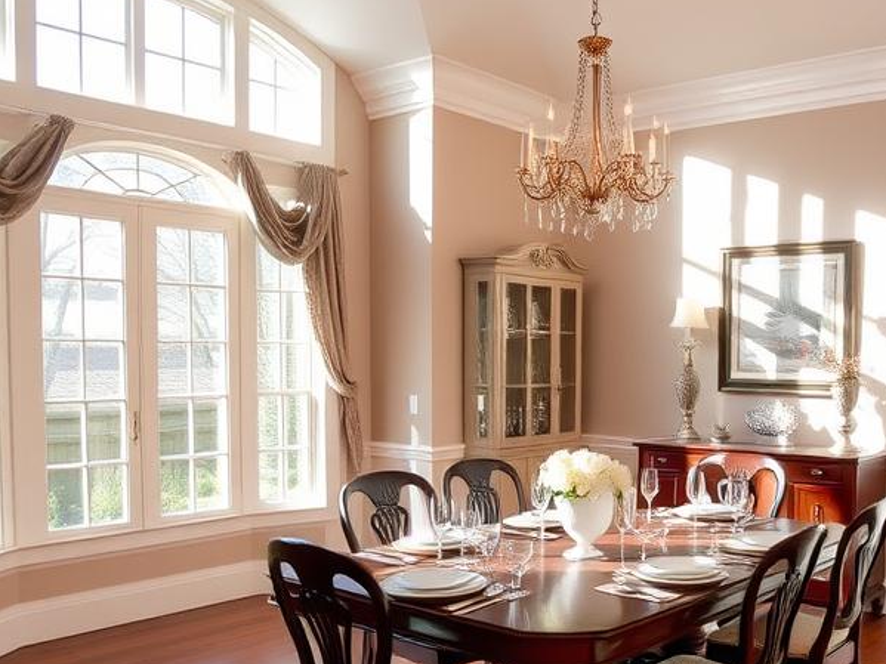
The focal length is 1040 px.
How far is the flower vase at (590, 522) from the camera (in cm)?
356.6
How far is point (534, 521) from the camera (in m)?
4.14
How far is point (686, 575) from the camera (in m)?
3.21
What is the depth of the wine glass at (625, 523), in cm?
375.6
